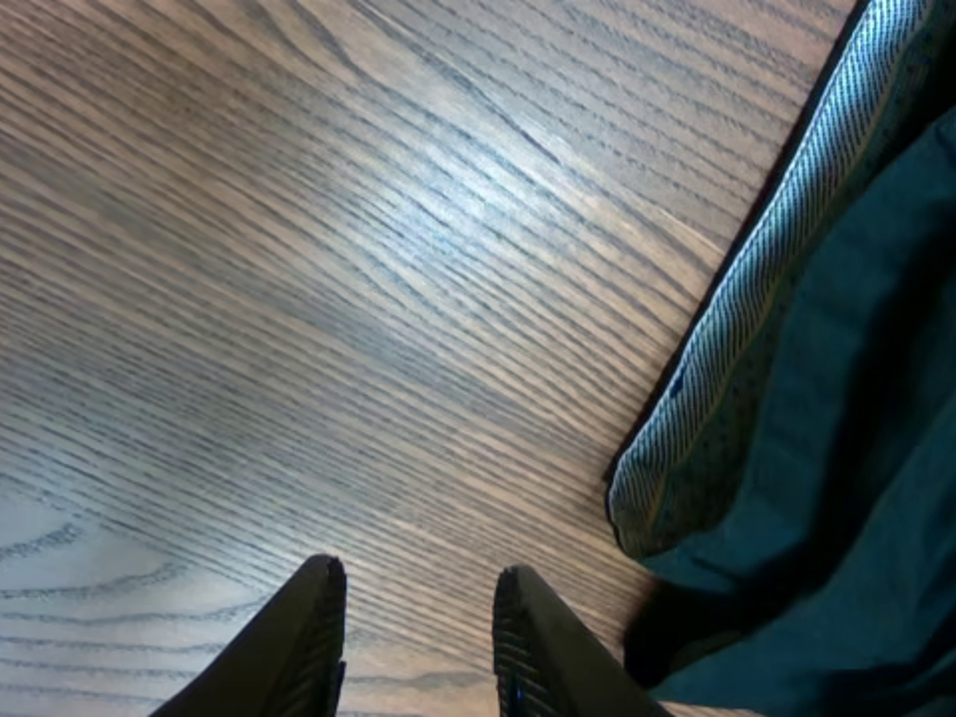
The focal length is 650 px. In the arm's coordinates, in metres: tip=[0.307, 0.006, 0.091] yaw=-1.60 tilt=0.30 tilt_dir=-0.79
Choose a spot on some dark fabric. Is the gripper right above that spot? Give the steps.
Dark fabric: at (903, 381)
Spot straight below the gripper: (351, 393)
Offset right in the picture ≈ 0.197 m
Offset up in the picture ≈ -0.005 m
Picture right, in the arm's axes = (cos(yaw), sin(yaw)) = (cos(-1.60), sin(-1.60)) = (-0.029, -1.000)
Picture up, in the arm's axes = (-sin(yaw), cos(yaw)) = (1.000, -0.029)
Move = offset right * picture right + offset up * picture up = 0.197 * (-0.029, -1.000) + (-0.005) * (1.000, -0.029) = (-0.011, -0.197) m
Goal = tip + move = (0.307, 0.006) + (-0.011, -0.197) = (0.296, -0.191) m
Distance to move = sqrt((-0.011)^2 + (-0.197)^2) = 0.197 m
Lined up (within 0.02 m)? 0.197 >= 0.02, so no
